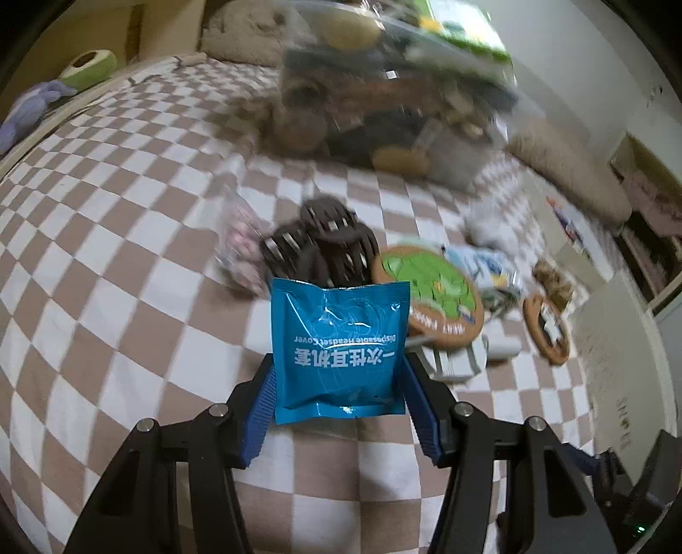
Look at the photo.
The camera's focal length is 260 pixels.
Is the point at (367,363) set back farther from the camera than the point at (335,249)?
No
At which pixel can you see a blue packet, and how far away, in inches? Don't guess: give "absent" if it isn't shown.
(339,350), 4.2 inches
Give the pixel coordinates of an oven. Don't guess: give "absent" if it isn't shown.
absent
At what distance from the camera does the checkered bedspread at pixel (128,239) appear? Measure in inches. Number only. Don't guess: give "absent" if it isn't shown.
6.0
Give me the direct distance from the point at (206,366) to the point at (400,467). Measure in inches. Number only.
5.0
